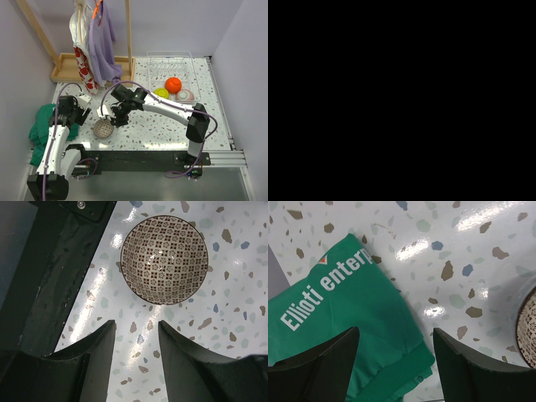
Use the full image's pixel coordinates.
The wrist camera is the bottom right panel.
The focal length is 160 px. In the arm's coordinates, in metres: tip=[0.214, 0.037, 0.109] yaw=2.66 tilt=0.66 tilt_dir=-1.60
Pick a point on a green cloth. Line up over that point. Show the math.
Green cloth: pixel (344, 306)
Where the gripper would land: (420, 303)
Error right in the picture ≈ -0.086 m
Error up in the picture ≈ 0.004 m
Picture right, in the arm's axes = (cos(yaw), sin(yaw)) = (cos(2.66), sin(2.66)) = (-0.886, 0.463)
Picture up, in the arm's axes = (-sin(yaw), cos(yaw)) = (-0.463, -0.886)
Move = error right × picture right + error up × picture up = -0.086 × (-0.886, 0.463) + 0.004 × (-0.463, -0.886) = (0.074, -0.043) m
New position = tip + move = (0.214, 0.037) + (0.074, -0.043) = (0.288, -0.006) m
Distance to move = √(0.074² + (-0.043)²) = 0.086 m
Lined up to begin with (within 0.02 m)? 0.086 ≥ 0.02, so no
